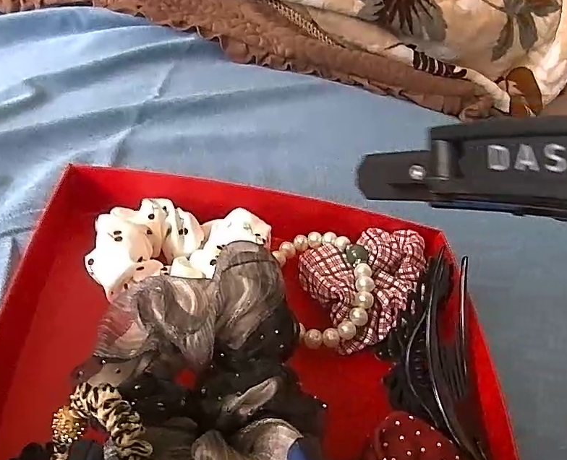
Prompt: Please determine whether the surface at (68, 422) is closer to the camera than the surface at (186, 1). Return JSON.
Response: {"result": true}

Prompt: Tell me the distance from the viewpoint to the surface at (279, 245). Report lengths in cm. Return JSON.
Response: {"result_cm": 27.1}

Prompt: the depth at the surface at (237, 7)? Report lengths in cm. Return JSON.
Response: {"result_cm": 50.1}

Prompt: Checking: how far is the surface at (468, 172) from my camera right now? Report lengths in cm. Return JSON.
Response: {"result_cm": 11.4}

Prompt: Checking: how far is the surface at (418, 417) from my camera right now? Report lengths in cm. Return JSON.
Response: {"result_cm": 18.9}

Prompt: What's the depth of the surface at (541, 400) in this frame? Report lengths in cm. Return JSON.
Response: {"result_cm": 25.0}

Prompt: What's the 3D distance the surface at (237, 7) to the surface at (468, 172)? Report lengths in cm. Return JSON.
Response: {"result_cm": 47.6}

Prompt: how far the surface at (541, 400) from the surface at (186, 1)
Report lengths in cm. Return JSON.
Response: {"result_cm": 54.5}

